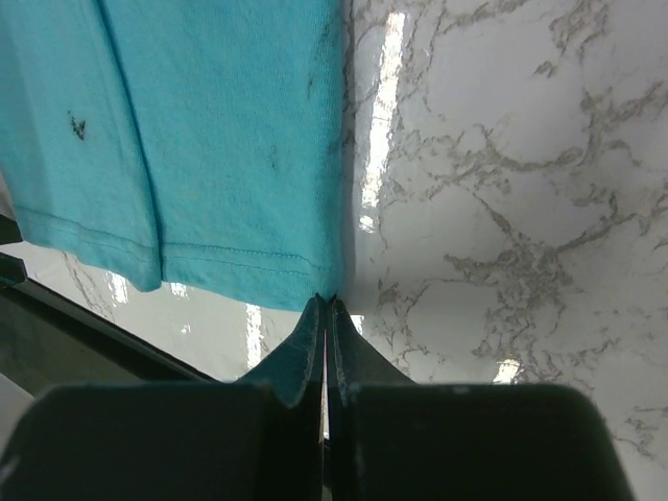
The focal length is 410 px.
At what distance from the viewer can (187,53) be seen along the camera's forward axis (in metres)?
0.133

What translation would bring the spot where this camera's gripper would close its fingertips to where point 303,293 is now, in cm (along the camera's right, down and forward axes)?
(-0.9, -0.5, 0.2)

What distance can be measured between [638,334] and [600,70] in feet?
0.224

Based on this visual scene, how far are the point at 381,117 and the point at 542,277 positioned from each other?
0.208ft

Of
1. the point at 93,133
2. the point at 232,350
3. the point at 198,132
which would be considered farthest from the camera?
the point at 232,350

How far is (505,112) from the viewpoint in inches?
3.93

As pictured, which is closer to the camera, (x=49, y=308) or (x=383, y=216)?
(x=383, y=216)

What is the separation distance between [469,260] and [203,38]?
0.107 m

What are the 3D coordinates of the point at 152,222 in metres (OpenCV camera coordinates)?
(-0.076, -0.012, 0.173)

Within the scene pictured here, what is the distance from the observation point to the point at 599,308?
0.109m

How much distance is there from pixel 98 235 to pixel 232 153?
9.9 centimetres

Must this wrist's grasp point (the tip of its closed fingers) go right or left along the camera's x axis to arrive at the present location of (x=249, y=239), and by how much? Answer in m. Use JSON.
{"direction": "left", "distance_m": 0.029}

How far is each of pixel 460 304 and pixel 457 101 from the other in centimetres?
6.1

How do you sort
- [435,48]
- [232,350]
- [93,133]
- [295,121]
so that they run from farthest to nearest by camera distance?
[232,350], [93,133], [295,121], [435,48]

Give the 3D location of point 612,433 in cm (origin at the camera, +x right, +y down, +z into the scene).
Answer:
(8.5, 5.5, 12.2)

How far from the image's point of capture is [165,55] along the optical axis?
138mm

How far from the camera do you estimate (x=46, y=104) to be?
18.2cm

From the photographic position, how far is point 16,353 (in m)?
0.341

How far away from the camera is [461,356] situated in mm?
136

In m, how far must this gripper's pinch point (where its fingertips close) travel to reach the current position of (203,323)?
0.081

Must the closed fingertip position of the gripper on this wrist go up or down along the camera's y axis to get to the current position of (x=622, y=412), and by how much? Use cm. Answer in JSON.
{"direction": "down", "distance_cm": 2.6}

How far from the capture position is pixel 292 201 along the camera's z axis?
13.7cm

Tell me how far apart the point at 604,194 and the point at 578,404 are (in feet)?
0.272

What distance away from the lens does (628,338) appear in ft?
0.356

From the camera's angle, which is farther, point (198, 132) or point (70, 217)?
point (70, 217)

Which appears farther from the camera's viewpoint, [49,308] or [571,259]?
[49,308]

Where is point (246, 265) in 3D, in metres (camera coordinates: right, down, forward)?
(-0.033, 0.005, 0.159)
